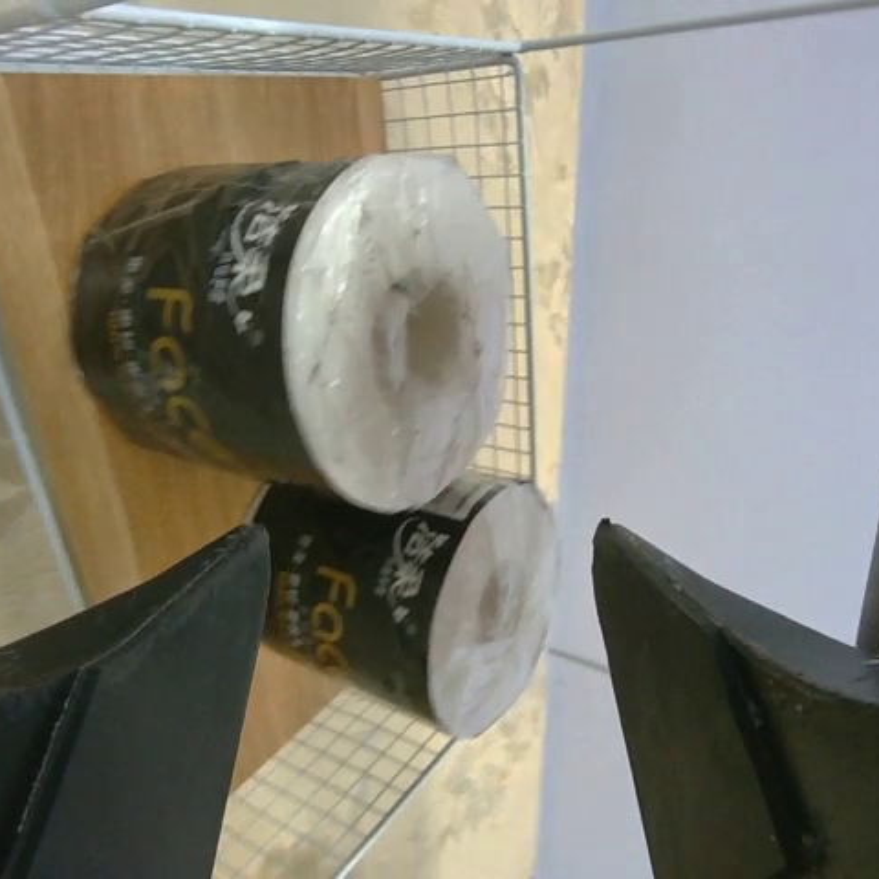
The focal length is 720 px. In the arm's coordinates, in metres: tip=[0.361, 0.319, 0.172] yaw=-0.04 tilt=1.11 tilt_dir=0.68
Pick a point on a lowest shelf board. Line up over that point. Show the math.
Lowest shelf board: pixel (41, 147)
Spot straight below the gripper: (51, 445)
Offset right in the picture ~ 0.006 m
Offset up in the picture ~ 0.088 m
Picture right, in the arm's axes = (cos(yaw), sin(yaw)) = (cos(-0.04), sin(-0.04)) = (0.999, -0.040)
Picture up, in the arm's axes = (-sin(yaw), cos(yaw)) = (0.040, 0.999)
Move = offset right * picture right + offset up * picture up = 0.006 * (0.999, -0.040) + 0.088 * (0.040, 0.999) = (0.010, 0.088) m
Target = tip + move = (0.361, 0.319) + (0.010, 0.088) = (0.371, 0.407) m
Distance to move = sqrt(0.010**2 + 0.088**2) = 0.089 m
Already lined up (within 0.02 m)? 0.089 >= 0.02, so no
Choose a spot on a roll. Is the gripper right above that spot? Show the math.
Roll: pixel (288, 321)
Spot straight below the gripper: (51, 445)
Offset right in the picture ~ 0.005 m
Offset up in the picture ~ 0.042 m
Picture right, in the arm's axes = (cos(yaw), sin(yaw)) = (cos(-0.04), sin(-0.04)) = (0.999, -0.040)
Picture up, in the arm's axes = (-sin(yaw), cos(yaw)) = (0.040, 0.999)
Move = offset right * picture right + offset up * picture up = 0.005 * (0.999, -0.040) + 0.042 * (0.040, 0.999) = (0.007, 0.042) m
Target = tip + move = (0.361, 0.319) + (0.007, 0.042) = (0.368, 0.361) m
Distance to move = sqrt(0.007**2 + 0.042**2) = 0.043 m
Lined up (within 0.02 m)? 0.043 >= 0.02, so no
